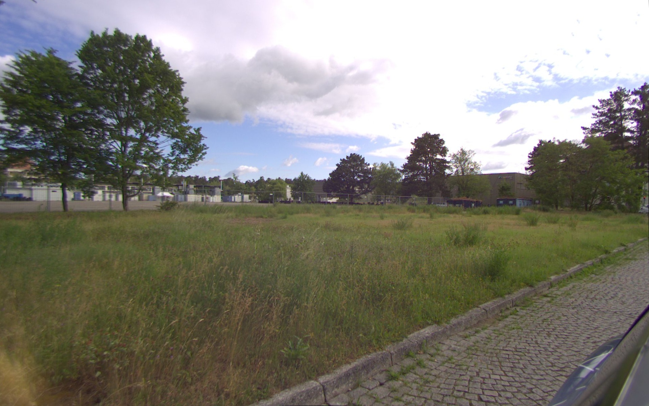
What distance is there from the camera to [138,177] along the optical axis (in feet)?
78.8

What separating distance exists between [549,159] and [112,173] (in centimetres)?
5148

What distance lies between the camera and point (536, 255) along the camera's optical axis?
7502 millimetres

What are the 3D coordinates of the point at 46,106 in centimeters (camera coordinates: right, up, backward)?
(-1452, 472, -1778)

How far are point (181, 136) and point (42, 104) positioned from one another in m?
7.03

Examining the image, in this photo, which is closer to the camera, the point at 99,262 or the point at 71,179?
the point at 99,262

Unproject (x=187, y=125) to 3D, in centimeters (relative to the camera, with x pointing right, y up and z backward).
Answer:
(-977, 518, -2466)

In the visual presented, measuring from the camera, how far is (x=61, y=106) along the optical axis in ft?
64.8

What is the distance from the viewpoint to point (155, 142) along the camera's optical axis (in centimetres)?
2213

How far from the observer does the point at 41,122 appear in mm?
18250

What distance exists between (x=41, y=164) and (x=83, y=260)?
1704cm

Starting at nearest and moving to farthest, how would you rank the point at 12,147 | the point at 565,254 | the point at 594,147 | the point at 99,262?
the point at 99,262
the point at 565,254
the point at 12,147
the point at 594,147

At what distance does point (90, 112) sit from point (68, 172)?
12.2 feet

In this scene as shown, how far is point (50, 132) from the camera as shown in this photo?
19.9 m

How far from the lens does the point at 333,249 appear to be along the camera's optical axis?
7.56m

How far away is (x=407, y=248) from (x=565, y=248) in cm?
461

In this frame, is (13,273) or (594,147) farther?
(594,147)

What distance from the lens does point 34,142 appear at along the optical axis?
2114cm

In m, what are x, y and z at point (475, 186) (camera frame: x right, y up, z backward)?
(36.56, 2.79, -78.85)

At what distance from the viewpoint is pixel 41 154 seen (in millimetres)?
18520

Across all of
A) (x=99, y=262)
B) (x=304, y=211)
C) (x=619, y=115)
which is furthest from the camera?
(x=619, y=115)

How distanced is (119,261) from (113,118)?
17.8 metres
